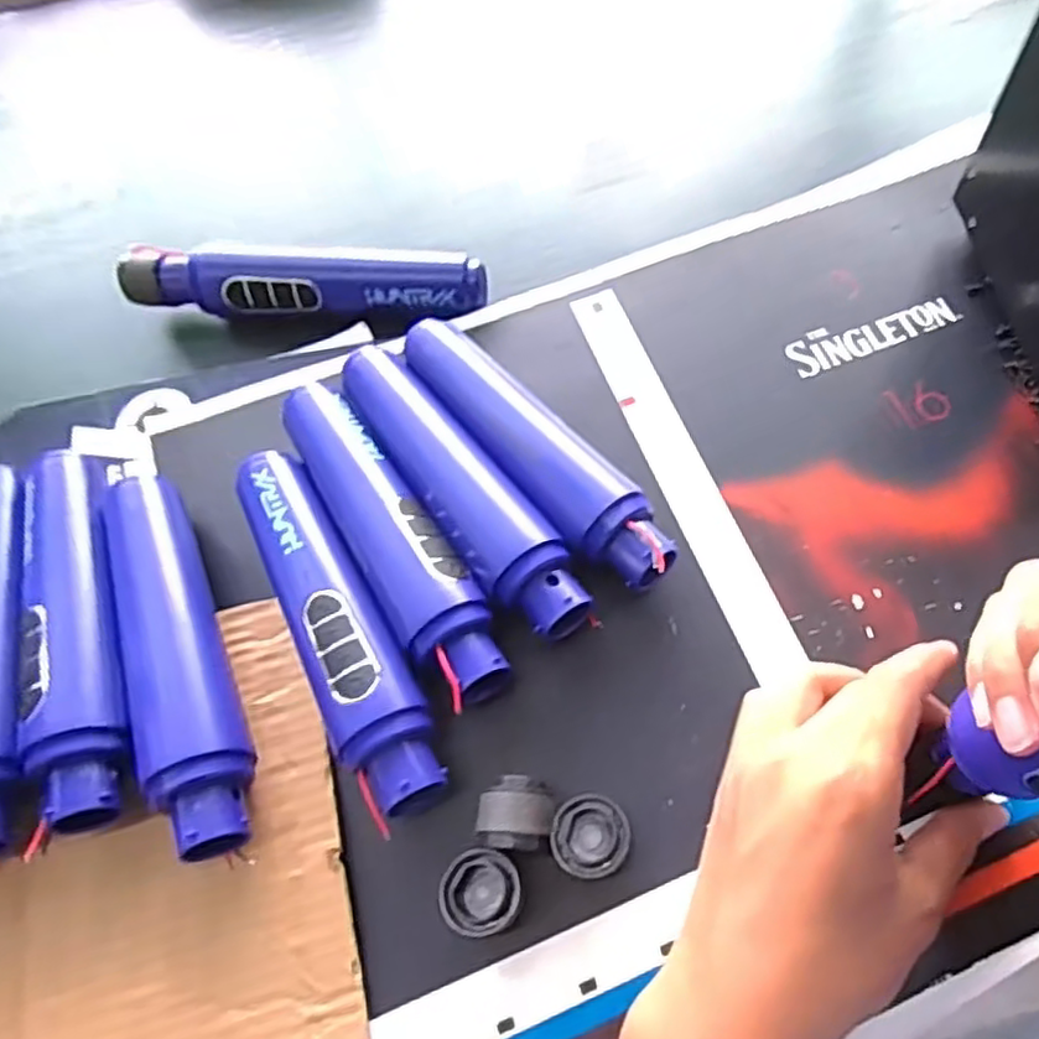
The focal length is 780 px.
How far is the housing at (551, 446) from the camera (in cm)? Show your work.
Edge pixels: (414, 326), (661, 573)
True size ≈ 16.5 cm
Size in pixels = √((661 − 414)² + (573 − 326)²) = 349 px
Distance = focal length × true size / size in pixels = 780 × 16.5 / 349 = 36.9 cm
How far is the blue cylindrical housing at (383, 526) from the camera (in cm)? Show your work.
Edge pixels: (302, 387), (488, 696)
True size ≈ 16.3 cm
Size in pixels = √((488 − 302)² + (696 − 387)²) = 361 px
Distance = focal length × true size / size in pixels = 780 × 16.3 / 361 = 35.2 cm
